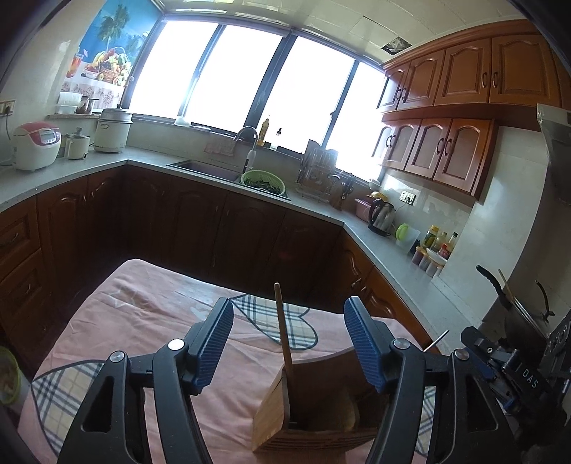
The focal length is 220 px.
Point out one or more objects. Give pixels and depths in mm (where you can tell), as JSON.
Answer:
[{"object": "wooden utensil holder", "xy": [314, 403], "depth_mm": 196}, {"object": "wooden stick-like utensil", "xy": [284, 332]}, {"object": "pink cloth", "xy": [143, 321], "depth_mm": 298}, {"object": "sink", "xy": [211, 168], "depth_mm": 1514}]

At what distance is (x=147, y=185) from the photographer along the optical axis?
1.091 metres

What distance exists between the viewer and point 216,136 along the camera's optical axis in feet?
4.991

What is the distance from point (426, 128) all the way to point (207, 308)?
1517 millimetres

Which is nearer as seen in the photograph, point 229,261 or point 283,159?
point 229,261

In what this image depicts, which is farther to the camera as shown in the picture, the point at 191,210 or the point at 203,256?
the point at 203,256

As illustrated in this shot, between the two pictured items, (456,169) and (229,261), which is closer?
(456,169)

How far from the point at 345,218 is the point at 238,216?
2.344 ft

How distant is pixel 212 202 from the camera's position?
119.7 centimetres

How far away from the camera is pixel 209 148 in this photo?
154.8 centimetres

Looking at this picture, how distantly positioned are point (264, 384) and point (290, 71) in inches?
84.09

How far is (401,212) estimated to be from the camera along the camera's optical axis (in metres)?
1.607

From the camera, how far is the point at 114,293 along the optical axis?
312mm

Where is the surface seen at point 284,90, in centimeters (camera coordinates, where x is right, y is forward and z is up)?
(-4.4, 158.5, 135.1)

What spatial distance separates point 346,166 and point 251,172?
3.088ft

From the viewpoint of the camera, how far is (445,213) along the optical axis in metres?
1.143

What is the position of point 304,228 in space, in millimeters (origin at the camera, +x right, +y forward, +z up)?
(92, 1321, 97)

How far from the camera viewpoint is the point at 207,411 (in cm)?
21.5
